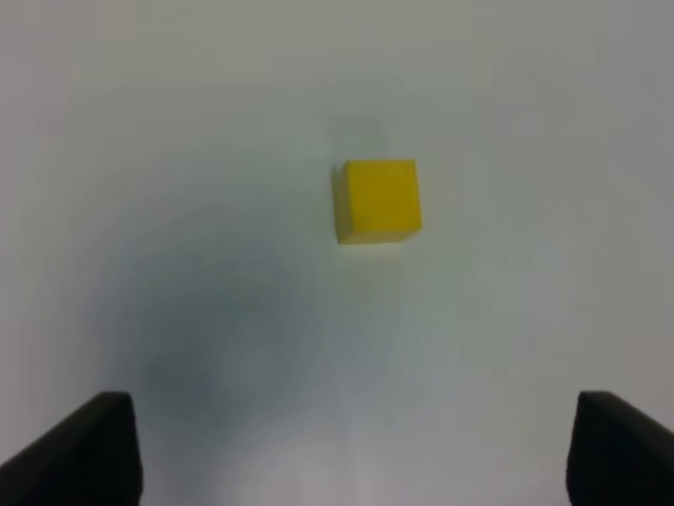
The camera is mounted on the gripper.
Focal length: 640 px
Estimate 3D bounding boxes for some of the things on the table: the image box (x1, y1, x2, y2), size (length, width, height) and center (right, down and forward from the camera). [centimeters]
- yellow cube: [333, 160, 422, 245]; [4.2, 4.1, 4.0]; [2.0, -2.6, 36.5] cm

